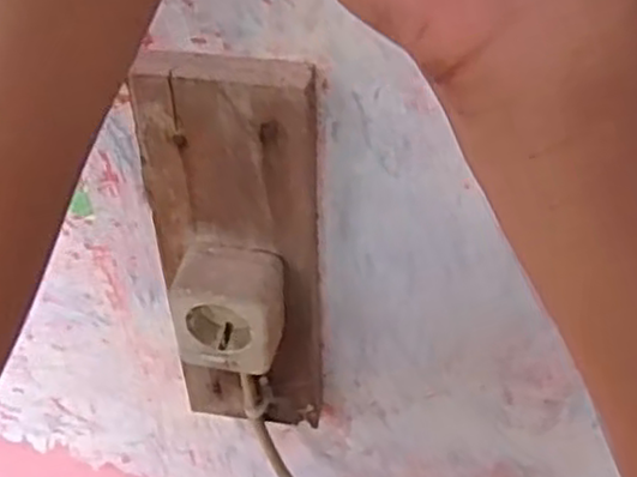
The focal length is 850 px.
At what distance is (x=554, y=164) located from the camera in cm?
21.1

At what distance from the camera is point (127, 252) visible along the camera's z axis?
54.2 centimetres

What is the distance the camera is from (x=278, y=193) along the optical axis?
0.452 meters

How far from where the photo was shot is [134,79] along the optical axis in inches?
16.49

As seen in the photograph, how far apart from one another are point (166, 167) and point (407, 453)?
31.2 cm

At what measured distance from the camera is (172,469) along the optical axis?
71.0 centimetres

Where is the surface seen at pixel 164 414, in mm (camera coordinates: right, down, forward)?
(-120, 138, 662)

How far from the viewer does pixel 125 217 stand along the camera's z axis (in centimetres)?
52.4

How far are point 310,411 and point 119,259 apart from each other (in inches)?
6.65

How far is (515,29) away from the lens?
189 mm

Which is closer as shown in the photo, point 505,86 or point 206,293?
point 505,86

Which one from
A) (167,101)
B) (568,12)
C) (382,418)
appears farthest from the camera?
(382,418)

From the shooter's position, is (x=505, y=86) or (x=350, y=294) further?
(x=350, y=294)

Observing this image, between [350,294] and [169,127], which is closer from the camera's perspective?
[169,127]

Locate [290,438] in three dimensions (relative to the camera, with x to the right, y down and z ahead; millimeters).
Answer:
(-21, 152, 645)

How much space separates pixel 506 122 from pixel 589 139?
0.020m

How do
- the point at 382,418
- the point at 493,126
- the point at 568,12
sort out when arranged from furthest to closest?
the point at 382,418
the point at 493,126
the point at 568,12

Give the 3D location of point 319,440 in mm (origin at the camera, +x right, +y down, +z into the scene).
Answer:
(1, 154, 643)

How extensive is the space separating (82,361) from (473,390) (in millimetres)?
290

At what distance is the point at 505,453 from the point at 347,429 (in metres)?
0.118

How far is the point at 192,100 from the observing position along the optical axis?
42.1 cm

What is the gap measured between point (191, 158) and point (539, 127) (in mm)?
273

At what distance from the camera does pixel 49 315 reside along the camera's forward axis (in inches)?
23.66
